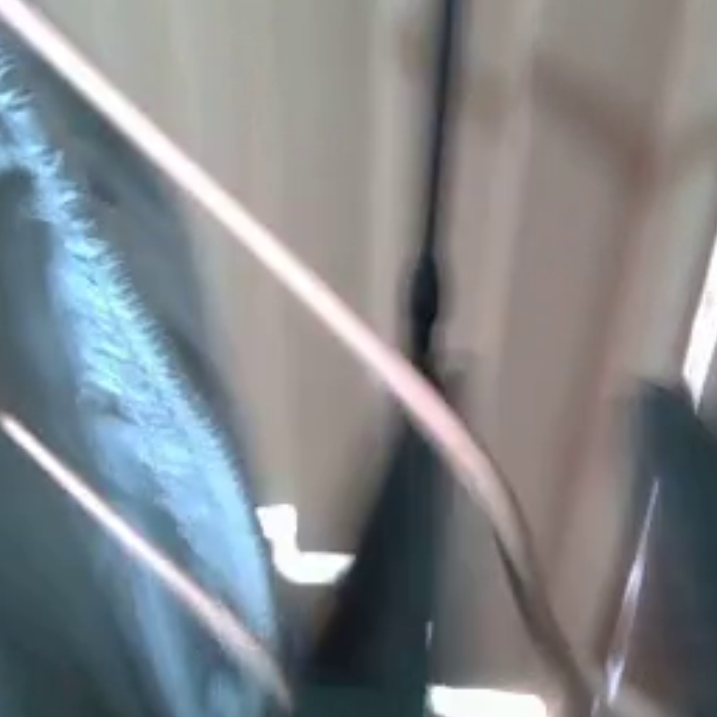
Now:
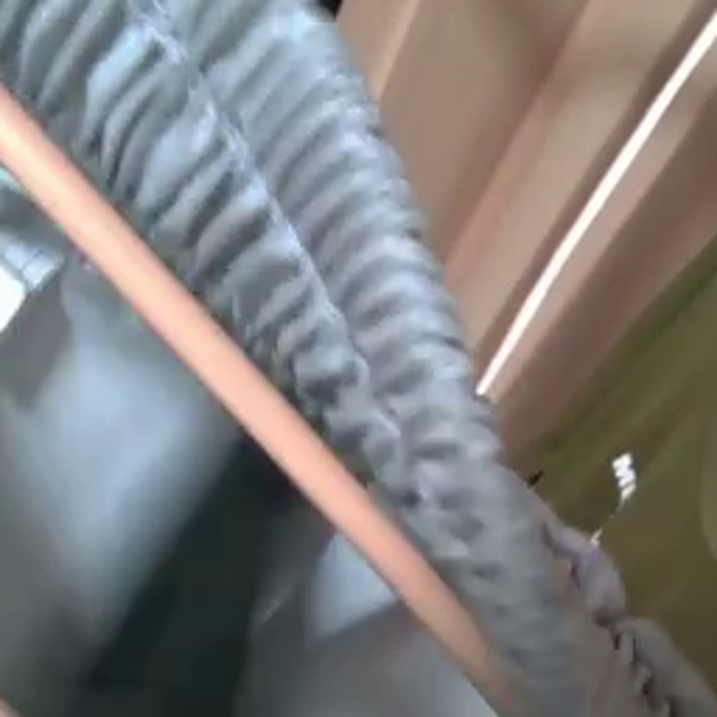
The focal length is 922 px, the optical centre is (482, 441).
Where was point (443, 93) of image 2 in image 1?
[562, 218]
